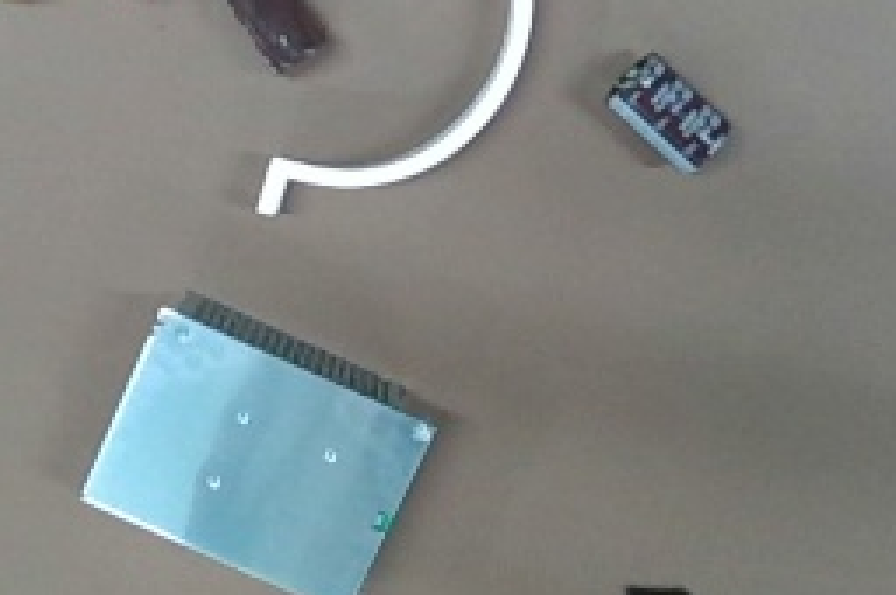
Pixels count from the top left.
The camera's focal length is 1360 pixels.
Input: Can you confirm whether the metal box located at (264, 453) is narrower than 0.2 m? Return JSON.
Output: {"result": true}
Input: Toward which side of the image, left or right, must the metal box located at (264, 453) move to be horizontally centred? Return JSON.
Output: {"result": "right"}
